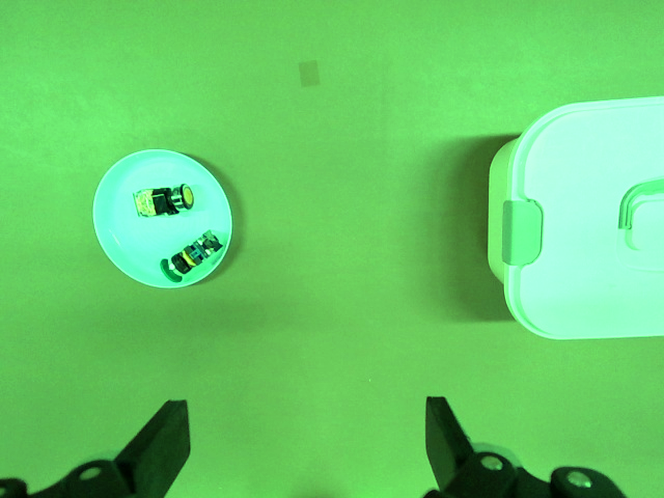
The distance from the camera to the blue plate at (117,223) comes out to 55 centimeters.
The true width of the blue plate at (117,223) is 19 centimeters.
